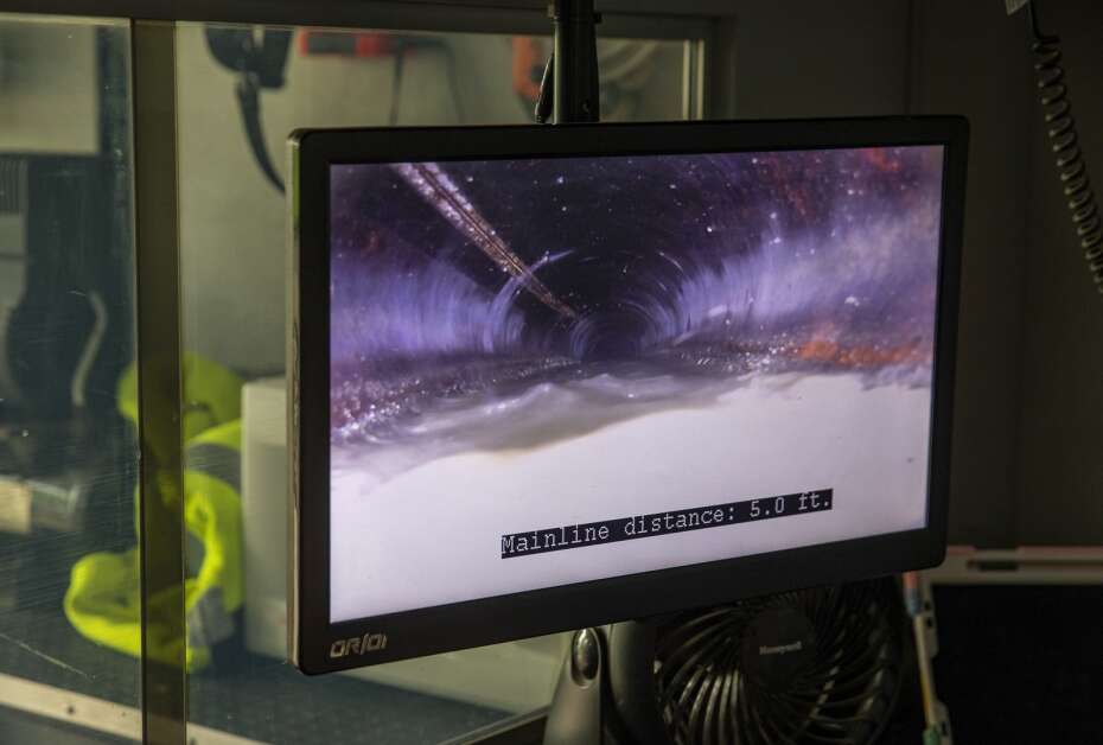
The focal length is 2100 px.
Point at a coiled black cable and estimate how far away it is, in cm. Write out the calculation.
Location: (1069, 150)
Endpoints: (1033, 5), (1102, 292)
Apparent size = sqrt((1102 - 1033)^2 + (292 - 5)^2) = 295 px
Real size ≈ 23.1 cm
Distance from the camera = focal length * real size / apparent size = 2100 * 23.1 / 295 = 164.4 cm
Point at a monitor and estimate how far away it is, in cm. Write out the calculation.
Location: (611, 369)
Endpoints: (293, 450), (952, 288)
Apparent size = sqrt((952 - 293)^2 + (450 - 288)^2) = 679 px
Real size ≈ 42.9 cm
Distance from the camera = focal length * real size / apparent size = 2100 * 42.9 / 679 = 132.7 cm
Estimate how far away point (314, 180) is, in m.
1.206
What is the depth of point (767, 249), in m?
1.381
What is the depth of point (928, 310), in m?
1.455
